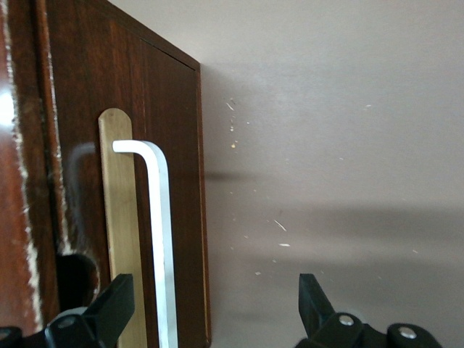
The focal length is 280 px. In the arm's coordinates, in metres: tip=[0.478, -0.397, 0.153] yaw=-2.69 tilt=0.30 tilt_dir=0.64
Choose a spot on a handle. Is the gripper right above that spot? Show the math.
Handle: at (161, 240)
Where the gripper would land: (266, 212)
Error right in the image ~ -0.037 m
Error up in the image ~ 0.021 m (measured in the arm's xy plane; from this camera angle, the point appears below the landing spot)
Image right, in the arm's axes = (cos(yaw), sin(yaw)) = (cos(-2.69), sin(-2.69)) = (-0.900, -0.436)
Image up, in the arm's axes = (-sin(yaw), cos(yaw)) = (0.436, -0.900)
Move = error right * image right + error up * image up = -0.037 * (-0.900, -0.436) + 0.021 * (0.436, -0.900) = (0.042, -0.003) m
Goal = tip + move = (0.478, -0.397) + (0.042, -0.003) = (0.520, -0.400) m
Distance to move = sqrt(0.042**2 + (-0.003)**2) = 0.042 m
Lined up (within 0.02 m)? 0.042 >= 0.02, so no
